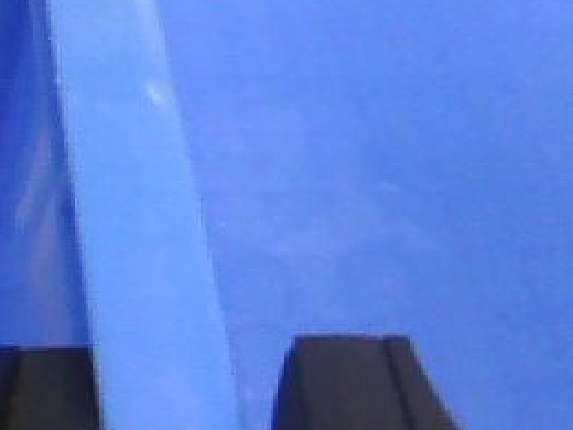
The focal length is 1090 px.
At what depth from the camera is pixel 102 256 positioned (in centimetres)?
10.9

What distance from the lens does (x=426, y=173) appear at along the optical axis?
360mm

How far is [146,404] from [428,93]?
11.16 inches

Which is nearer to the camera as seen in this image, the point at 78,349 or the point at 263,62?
the point at 78,349

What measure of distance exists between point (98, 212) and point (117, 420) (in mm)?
21

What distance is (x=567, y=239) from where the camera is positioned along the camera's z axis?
367mm

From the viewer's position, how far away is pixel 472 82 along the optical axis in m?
0.381

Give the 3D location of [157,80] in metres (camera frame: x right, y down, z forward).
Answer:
(-0.013, -0.013, 0.108)

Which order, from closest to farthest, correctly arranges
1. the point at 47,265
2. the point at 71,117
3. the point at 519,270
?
the point at 71,117, the point at 47,265, the point at 519,270

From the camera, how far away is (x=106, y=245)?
0.109m

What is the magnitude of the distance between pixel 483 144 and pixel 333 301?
0.087m

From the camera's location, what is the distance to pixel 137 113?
10.4 centimetres

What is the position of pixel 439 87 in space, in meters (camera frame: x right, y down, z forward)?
(0.052, -0.044, 0.375)

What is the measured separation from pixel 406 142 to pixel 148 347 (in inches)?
10.51

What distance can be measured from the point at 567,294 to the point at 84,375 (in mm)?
270

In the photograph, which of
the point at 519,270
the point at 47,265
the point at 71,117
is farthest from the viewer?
the point at 519,270

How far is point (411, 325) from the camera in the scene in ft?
1.096

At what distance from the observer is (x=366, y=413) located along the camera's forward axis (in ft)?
0.327

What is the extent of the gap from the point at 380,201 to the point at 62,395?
0.837 feet

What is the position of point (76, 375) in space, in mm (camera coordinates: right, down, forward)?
(-20, 15, 104)

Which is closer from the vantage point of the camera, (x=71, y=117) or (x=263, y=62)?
(x=71, y=117)

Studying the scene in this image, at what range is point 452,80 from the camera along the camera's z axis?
1.248 feet
